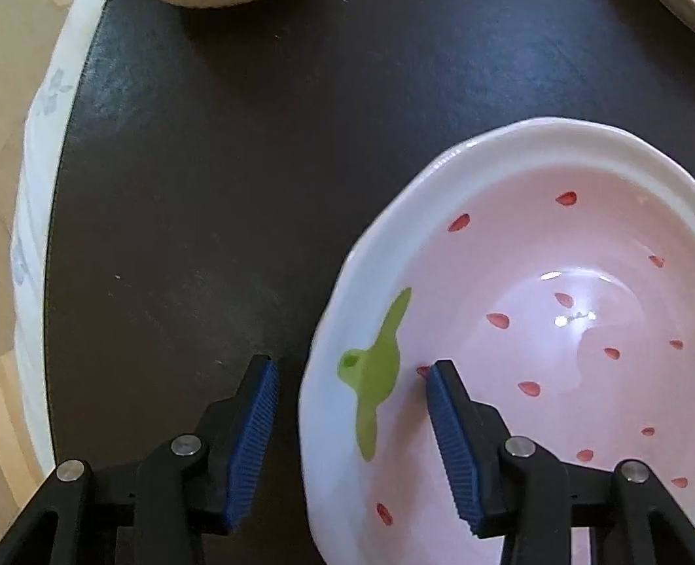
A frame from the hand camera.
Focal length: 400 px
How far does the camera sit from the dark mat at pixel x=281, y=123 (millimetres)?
Roughly 148 millimetres
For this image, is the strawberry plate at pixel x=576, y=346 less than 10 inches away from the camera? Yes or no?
Yes
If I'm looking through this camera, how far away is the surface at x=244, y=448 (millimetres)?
Roughly 81 millimetres
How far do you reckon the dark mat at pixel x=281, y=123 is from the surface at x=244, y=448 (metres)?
Roughly 0.119 metres
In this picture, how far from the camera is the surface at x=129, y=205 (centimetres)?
Roughly 14.2 centimetres
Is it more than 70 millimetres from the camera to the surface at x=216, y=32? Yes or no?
Yes
